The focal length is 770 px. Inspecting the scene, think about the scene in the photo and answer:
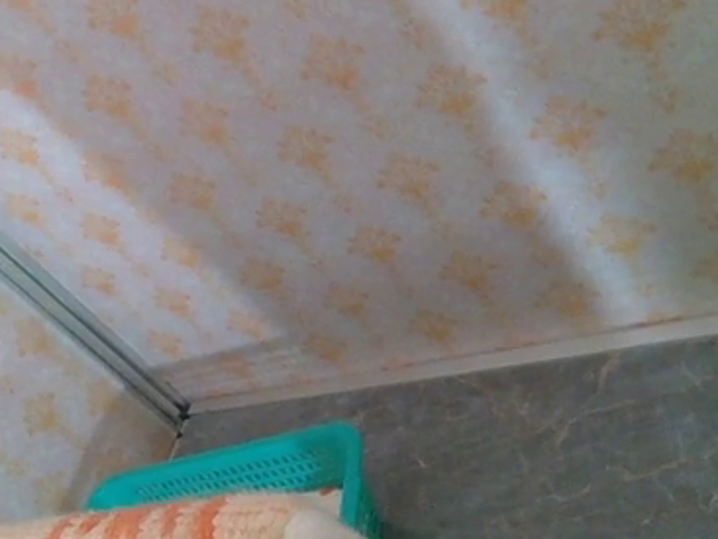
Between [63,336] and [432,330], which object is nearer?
[432,330]

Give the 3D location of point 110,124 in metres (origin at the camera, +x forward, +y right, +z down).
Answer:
(0.714, -0.235, -0.137)

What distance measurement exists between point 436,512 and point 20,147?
1.789 ft

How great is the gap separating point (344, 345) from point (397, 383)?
0.252ft

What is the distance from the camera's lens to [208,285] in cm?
85.7

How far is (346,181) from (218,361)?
1.205ft

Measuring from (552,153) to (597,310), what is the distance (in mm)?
188

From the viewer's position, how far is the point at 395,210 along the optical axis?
712 mm

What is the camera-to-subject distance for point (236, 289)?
0.85m

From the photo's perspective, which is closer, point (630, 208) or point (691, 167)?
point (691, 167)

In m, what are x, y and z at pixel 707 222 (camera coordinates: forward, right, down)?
(0.643, 0.281, -0.038)

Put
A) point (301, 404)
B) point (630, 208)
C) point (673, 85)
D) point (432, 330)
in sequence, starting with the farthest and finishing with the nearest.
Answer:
point (301, 404) → point (432, 330) → point (630, 208) → point (673, 85)

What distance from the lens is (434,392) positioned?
0.80 meters

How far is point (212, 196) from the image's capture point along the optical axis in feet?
2.47

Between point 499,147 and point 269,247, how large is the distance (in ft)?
0.88

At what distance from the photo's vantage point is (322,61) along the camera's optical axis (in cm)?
61.5

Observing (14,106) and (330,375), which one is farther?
(330,375)

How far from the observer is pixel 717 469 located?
0.59 meters

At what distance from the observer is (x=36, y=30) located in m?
0.65

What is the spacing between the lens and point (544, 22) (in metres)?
0.55

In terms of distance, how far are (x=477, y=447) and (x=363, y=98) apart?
0.34 metres

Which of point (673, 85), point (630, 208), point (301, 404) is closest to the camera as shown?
point (673, 85)

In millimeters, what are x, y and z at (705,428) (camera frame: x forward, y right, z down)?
(621, 272, 126)
